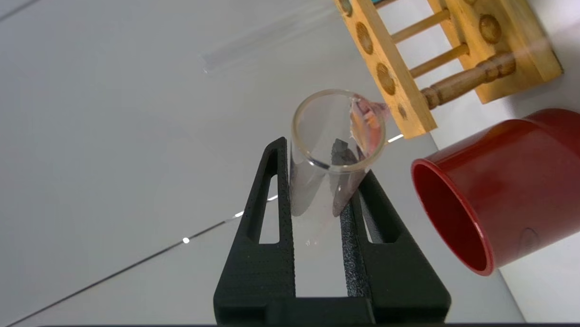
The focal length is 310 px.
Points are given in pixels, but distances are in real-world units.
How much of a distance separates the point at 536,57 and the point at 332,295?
34.3 cm

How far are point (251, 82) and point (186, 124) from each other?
0.345 feet

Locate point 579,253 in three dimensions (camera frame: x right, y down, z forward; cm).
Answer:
(22.9, 7.1, 24.6)

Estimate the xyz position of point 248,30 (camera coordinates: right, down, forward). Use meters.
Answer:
(-0.057, -0.181, 0.413)

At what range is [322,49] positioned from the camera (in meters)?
0.407

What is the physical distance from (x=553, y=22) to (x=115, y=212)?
1.571ft

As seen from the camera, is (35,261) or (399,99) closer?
(399,99)

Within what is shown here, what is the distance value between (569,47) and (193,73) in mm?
380

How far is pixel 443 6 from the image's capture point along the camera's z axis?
0.228m

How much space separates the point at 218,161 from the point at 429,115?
29.4 cm

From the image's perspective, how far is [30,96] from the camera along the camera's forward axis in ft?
1.354

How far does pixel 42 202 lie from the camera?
416 mm

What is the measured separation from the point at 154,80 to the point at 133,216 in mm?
187

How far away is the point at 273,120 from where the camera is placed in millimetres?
411

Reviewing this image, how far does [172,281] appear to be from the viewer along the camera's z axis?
1.361 ft

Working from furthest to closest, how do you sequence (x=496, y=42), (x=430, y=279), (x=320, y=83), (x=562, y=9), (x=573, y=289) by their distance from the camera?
1. (x=320, y=83)
2. (x=573, y=289)
3. (x=496, y=42)
4. (x=562, y=9)
5. (x=430, y=279)

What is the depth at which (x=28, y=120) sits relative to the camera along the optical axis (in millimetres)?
414

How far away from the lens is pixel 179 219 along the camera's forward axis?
1.360ft

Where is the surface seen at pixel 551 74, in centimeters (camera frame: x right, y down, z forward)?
(15.3, -5.2, 18.0)

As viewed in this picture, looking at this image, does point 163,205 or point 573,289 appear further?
point 163,205

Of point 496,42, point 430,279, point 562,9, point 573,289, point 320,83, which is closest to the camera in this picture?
point 430,279

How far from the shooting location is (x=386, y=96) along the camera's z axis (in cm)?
21.2
